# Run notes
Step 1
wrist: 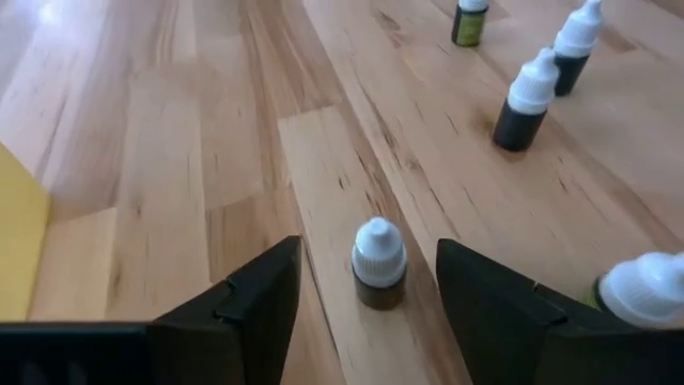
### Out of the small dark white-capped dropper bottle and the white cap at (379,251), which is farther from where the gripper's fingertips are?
the small dark white-capped dropper bottle

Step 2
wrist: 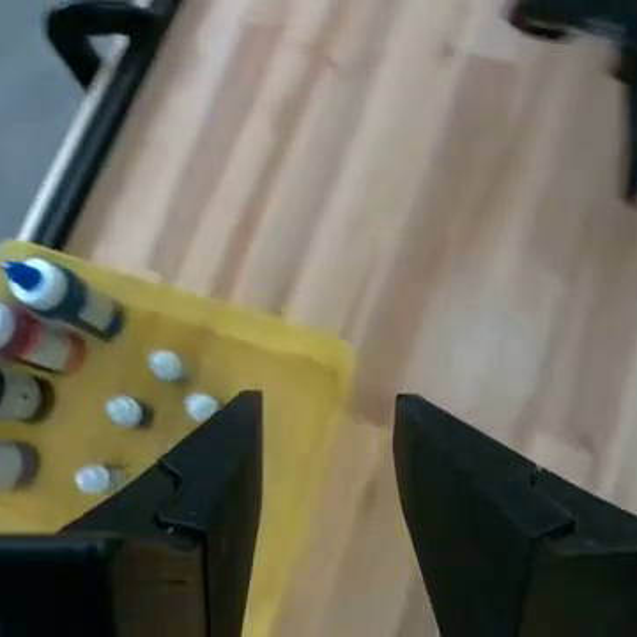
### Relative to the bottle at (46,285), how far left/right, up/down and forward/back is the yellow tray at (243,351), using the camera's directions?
right 4.3in, then down 1.6in, then forward 2.8in

